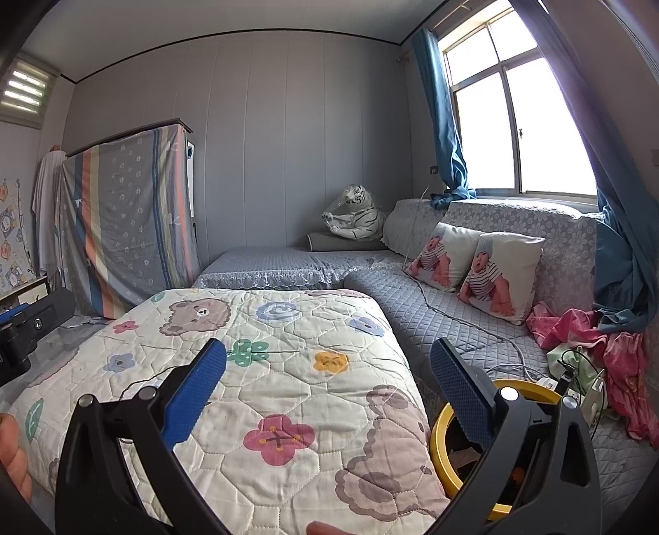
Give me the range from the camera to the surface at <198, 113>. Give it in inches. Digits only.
77.0
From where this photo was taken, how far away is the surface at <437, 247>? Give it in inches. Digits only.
51.5
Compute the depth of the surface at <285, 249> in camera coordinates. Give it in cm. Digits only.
229.5
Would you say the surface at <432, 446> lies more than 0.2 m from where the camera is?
Yes
